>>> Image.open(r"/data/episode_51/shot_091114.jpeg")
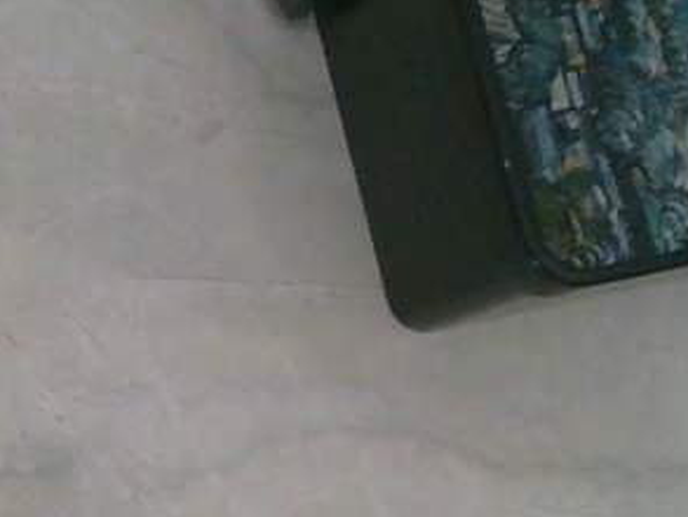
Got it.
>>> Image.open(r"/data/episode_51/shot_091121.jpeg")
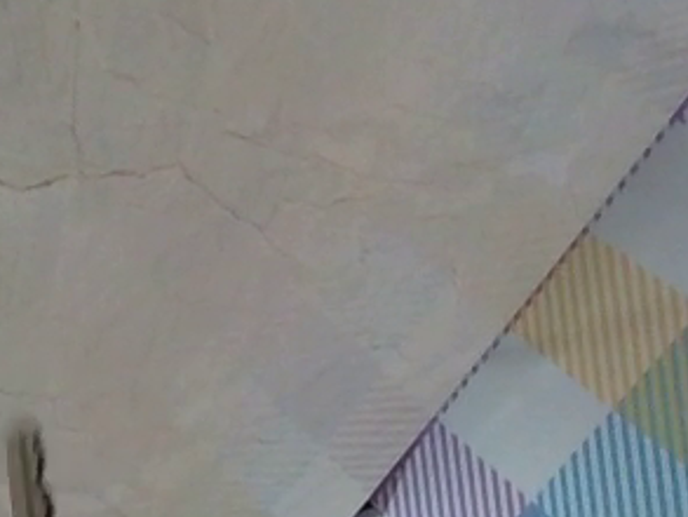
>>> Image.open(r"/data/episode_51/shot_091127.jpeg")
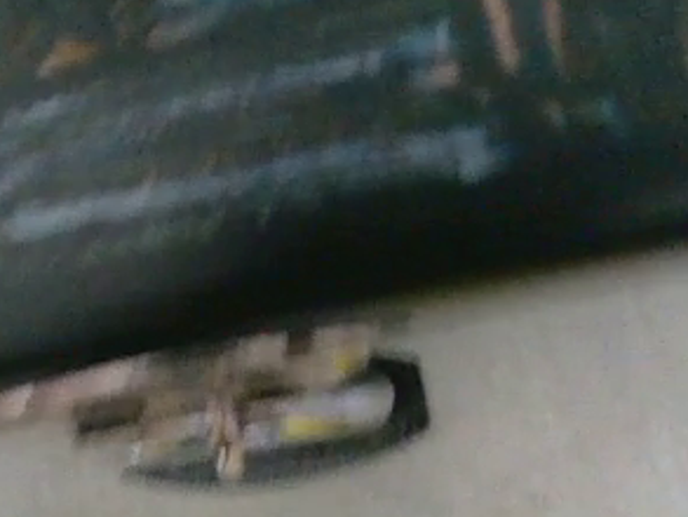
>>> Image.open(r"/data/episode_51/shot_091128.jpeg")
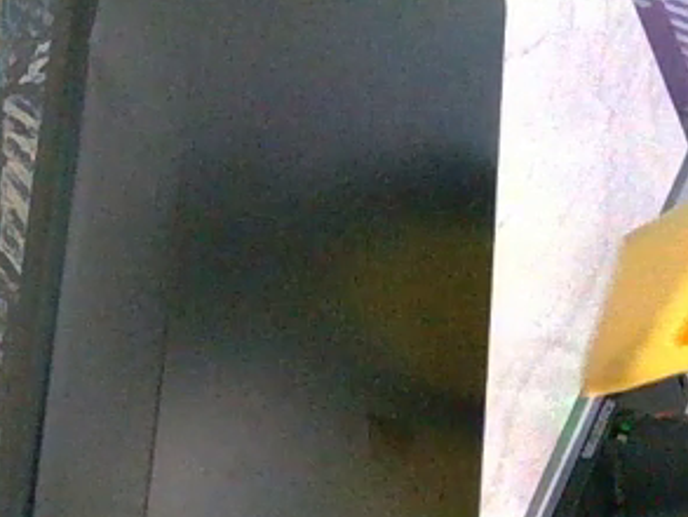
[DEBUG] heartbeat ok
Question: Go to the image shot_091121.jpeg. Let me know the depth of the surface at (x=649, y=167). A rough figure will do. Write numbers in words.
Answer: Sixty-seven centimetres.

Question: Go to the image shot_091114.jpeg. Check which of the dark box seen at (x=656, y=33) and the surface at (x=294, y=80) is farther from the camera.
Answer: The surface at (x=294, y=80).

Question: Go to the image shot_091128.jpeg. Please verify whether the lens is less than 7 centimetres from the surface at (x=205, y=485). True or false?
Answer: False.

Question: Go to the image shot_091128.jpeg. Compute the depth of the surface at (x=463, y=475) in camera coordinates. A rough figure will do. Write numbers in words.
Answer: Fourteen centimetres.

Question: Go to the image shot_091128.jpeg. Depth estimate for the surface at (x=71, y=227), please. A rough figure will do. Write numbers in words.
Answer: Nine centimetres.

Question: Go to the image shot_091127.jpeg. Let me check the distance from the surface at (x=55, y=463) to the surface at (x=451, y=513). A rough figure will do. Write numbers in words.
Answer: Five centimetres.

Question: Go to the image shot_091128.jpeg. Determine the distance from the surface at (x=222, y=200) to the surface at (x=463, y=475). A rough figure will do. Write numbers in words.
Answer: Six centimetres.

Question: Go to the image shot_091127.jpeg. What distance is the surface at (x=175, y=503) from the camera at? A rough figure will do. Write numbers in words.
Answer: Twelve centimetres.

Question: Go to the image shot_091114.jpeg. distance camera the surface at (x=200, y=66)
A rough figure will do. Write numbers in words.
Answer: Twenty-nine centimetres.

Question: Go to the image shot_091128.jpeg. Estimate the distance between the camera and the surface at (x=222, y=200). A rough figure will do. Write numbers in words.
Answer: Eleven centimetres.

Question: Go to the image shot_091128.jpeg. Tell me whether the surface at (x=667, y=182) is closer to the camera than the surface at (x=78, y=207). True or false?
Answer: False.

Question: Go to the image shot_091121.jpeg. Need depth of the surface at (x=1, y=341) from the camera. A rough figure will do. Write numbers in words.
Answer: Twenty-four centimetres.

